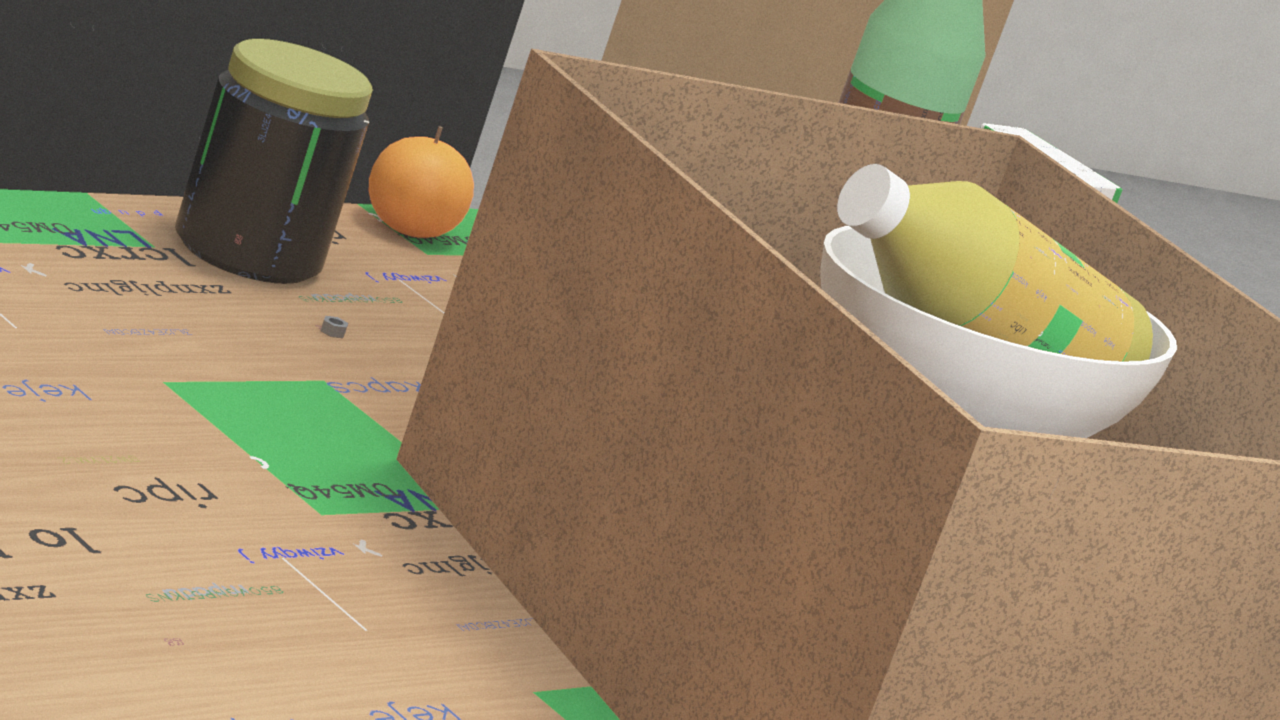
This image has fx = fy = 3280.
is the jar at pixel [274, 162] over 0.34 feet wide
no
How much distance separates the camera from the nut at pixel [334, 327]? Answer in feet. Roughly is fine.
6
